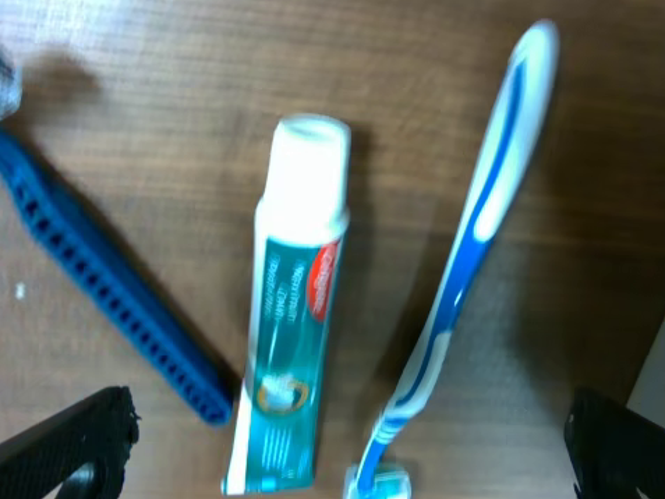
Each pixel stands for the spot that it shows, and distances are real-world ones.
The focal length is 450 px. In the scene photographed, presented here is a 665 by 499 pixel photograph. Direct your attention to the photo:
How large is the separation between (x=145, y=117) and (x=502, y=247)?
100 millimetres

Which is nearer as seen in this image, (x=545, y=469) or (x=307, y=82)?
(x=307, y=82)

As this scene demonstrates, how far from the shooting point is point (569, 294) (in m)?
0.137

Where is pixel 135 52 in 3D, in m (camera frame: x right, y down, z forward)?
(-0.044, -0.044, 0.102)

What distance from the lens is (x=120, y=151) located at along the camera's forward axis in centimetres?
11.3

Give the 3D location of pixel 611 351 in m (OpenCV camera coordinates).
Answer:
(0.096, 0.035, 0.150)

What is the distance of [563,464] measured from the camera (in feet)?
0.595

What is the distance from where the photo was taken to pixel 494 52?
0.102 metres

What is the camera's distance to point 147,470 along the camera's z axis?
17.6 cm

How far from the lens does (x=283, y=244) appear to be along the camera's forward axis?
0.336ft

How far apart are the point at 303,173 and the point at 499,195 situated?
4.8cm

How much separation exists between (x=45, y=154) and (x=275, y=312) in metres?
0.068

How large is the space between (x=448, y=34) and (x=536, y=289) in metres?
0.079

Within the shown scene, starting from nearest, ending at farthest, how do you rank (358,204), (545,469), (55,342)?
(358,204), (55,342), (545,469)

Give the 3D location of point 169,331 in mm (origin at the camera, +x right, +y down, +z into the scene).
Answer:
(-48, 24, 135)

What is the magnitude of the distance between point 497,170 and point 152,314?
0.100 m

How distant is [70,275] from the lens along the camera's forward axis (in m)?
0.120

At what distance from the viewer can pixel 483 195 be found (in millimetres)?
109

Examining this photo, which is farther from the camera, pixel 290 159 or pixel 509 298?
pixel 509 298

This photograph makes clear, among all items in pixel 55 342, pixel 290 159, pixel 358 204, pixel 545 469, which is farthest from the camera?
pixel 545 469

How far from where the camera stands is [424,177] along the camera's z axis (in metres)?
0.117

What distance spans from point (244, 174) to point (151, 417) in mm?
99

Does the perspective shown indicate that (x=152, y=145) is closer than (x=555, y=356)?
Yes
